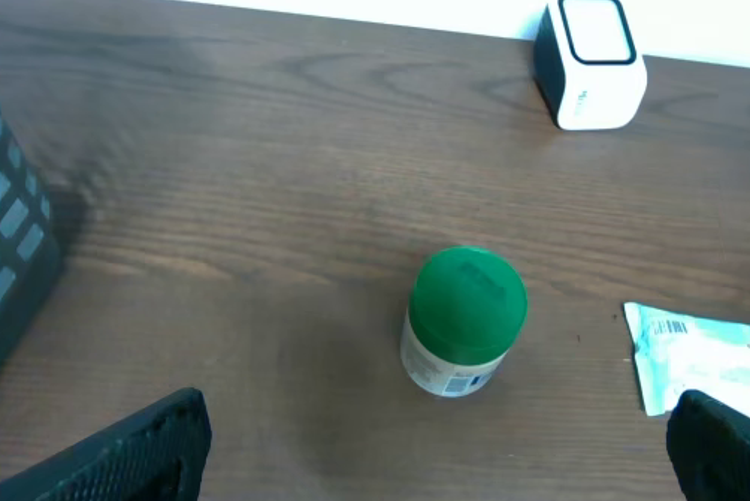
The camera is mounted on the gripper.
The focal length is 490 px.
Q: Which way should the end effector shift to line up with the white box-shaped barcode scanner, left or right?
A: Right
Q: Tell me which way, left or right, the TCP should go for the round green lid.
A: Right
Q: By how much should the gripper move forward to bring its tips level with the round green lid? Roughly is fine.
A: About 0.16 metres
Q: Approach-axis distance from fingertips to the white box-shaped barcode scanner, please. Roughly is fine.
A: About 0.42 metres
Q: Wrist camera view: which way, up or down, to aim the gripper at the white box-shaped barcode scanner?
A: Up
